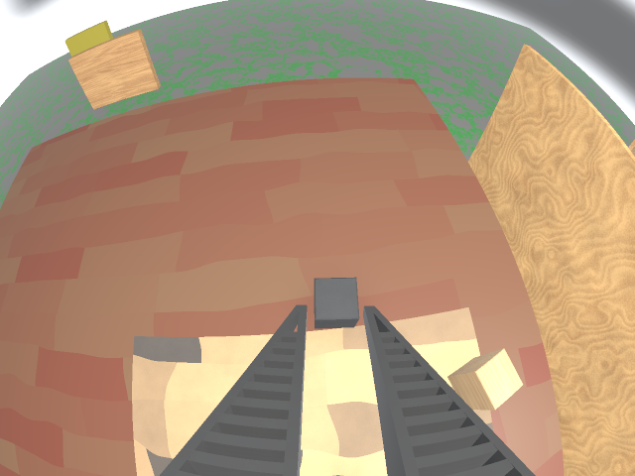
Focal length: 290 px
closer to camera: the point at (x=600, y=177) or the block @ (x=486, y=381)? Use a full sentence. In the depth comparison of the point at (x=600, y=177) and the block @ (x=486, y=381), the closer one is the block @ (x=486, y=381).
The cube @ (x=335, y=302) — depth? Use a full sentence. The distance from the camera to the cube @ (x=335, y=302) is 23.9 centimetres.
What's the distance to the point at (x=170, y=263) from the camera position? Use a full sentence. The z-distance from the camera to the point at (x=170, y=263) is 29.6 centimetres.
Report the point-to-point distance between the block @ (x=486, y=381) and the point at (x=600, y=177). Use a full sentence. The vector from the block @ (x=486, y=381) to the point at (x=600, y=177) has a length of 43.4 centimetres.
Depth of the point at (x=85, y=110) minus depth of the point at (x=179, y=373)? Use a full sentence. Taking the point at (x=179, y=373) as the reference, the point at (x=85, y=110) is farther away by 136.9 centimetres.
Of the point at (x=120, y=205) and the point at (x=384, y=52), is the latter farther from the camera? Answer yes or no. yes
